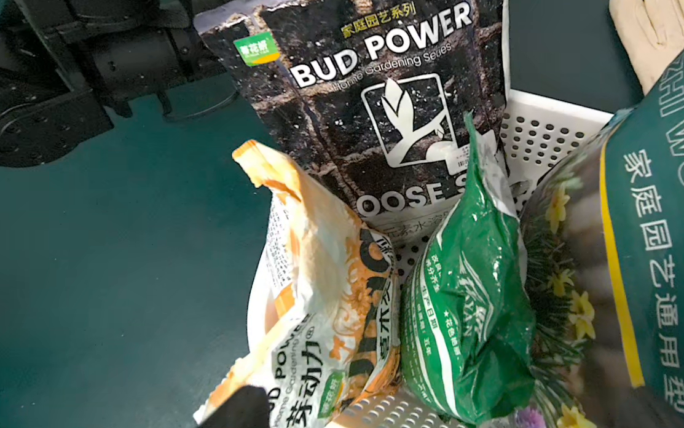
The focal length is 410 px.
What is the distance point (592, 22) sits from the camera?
1.270 feet

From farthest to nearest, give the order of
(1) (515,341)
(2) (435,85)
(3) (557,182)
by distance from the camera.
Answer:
(2) (435,85) > (3) (557,182) > (1) (515,341)

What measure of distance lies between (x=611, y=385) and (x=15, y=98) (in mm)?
356

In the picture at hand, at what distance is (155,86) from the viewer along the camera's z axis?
31.5 cm

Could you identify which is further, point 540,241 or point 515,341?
point 540,241

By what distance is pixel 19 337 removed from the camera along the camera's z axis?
1.450ft

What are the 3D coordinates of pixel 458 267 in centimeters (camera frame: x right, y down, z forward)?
(5.5, 2.3, 18.6)

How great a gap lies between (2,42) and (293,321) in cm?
23.3

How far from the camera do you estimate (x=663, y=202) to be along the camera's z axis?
0.446ft

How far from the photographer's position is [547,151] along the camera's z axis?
31.9cm

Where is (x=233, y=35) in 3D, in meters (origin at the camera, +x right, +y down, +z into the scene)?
(-0.053, -0.086, 0.223)

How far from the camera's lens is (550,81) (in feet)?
1.25

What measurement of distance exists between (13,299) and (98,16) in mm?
286

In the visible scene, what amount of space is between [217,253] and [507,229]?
0.31m

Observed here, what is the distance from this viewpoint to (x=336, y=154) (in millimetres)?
281

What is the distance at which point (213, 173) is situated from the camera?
444 millimetres

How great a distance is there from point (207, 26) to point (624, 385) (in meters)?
0.24

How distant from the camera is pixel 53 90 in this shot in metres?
0.30

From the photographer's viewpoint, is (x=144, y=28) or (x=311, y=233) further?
(x=144, y=28)

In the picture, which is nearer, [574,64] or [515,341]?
[515,341]

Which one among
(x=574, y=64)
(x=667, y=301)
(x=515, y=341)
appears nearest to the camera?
(x=667, y=301)

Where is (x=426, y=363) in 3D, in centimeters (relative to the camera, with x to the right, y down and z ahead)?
(4.7, 7.4, 22.4)

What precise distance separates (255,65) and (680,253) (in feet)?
0.71
